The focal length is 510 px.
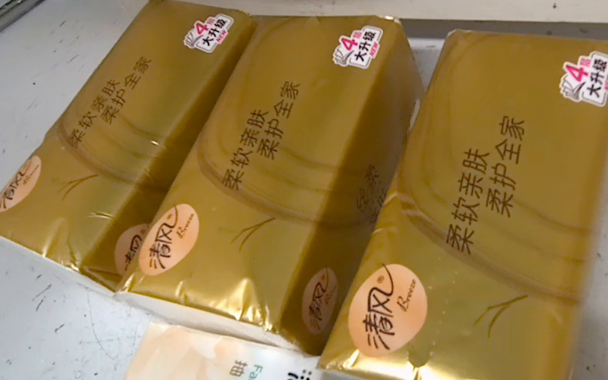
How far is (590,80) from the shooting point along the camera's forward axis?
0.19m

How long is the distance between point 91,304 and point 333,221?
0.19 m

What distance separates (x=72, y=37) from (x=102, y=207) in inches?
11.64

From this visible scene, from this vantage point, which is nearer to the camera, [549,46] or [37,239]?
[549,46]

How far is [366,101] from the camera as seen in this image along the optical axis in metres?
0.24

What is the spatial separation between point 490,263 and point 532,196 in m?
0.03

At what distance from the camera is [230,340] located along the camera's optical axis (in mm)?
223

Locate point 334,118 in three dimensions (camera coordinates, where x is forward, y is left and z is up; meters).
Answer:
(0.235, -0.016, 0.029)

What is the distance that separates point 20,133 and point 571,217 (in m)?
0.43

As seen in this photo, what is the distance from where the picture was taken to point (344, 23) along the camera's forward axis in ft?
0.86

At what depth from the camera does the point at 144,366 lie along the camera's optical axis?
0.23 m

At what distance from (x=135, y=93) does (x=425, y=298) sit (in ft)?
0.64

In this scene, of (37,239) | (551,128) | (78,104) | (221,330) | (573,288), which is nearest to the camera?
(573,288)

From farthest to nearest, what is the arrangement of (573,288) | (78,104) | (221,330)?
(78,104), (221,330), (573,288)

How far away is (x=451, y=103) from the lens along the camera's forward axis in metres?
0.21

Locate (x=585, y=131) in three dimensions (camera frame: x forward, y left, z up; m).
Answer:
(0.180, -0.108, 0.022)

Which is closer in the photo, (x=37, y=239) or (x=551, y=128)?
(x=551, y=128)

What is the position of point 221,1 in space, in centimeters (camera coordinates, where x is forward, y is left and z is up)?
(33.4, 4.4, 10.4)

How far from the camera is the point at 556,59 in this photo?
0.20 m

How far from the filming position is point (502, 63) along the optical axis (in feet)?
0.69

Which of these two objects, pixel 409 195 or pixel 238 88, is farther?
pixel 238 88

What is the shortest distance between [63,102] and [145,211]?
23.8 cm

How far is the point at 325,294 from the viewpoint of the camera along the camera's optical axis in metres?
0.22
